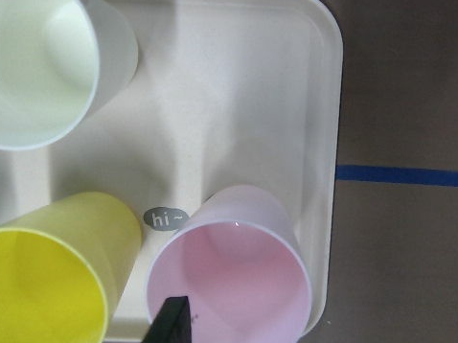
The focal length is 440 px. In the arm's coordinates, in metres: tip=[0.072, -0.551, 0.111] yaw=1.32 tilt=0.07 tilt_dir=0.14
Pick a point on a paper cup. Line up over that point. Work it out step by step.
Paper cup: at (234, 261)
Spot straight below the gripper: (311, 202)
Error right in the picture ≈ -0.051 m
Error up in the picture ≈ -0.039 m
Picture right, in the arm's axes = (cos(yaw), sin(yaw)) = (cos(1.32), sin(1.32)) = (0.248, 0.969)
Picture up, in the arm's axes = (-sin(yaw), cos(yaw)) = (-0.969, 0.248)
Move = error right × picture right + error up × picture up = -0.051 × (0.248, 0.969) + (-0.039) × (-0.969, 0.248) = (0.025, -0.059) m
Target = tip + move = (0.072, -0.551) + (0.025, -0.059) = (0.097, -0.610) m
Distance to move = √(0.025² + (-0.059)²) = 0.064 m
Lined up before moving (within 0.02 m)? 0.064 ≥ 0.02, so no
